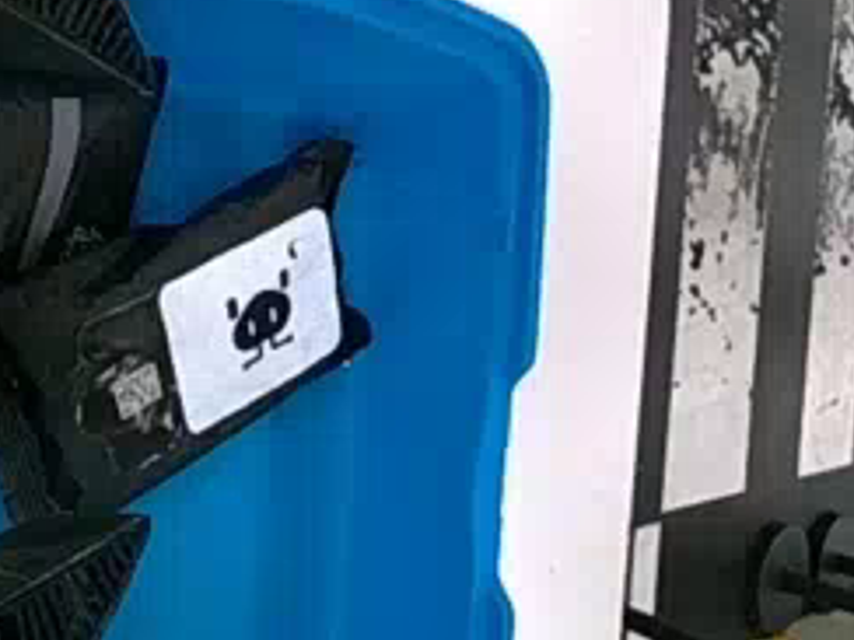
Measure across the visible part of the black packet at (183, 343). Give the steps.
Actual size: about 6.9 cm
Opposite edges: (139, 230), (220, 438)
Size in the image = sqrt((220 - 139)^2 + (438 - 230)^2) = 223 px
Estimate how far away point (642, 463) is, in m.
1.768
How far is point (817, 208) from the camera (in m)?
2.258
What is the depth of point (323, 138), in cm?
28.6
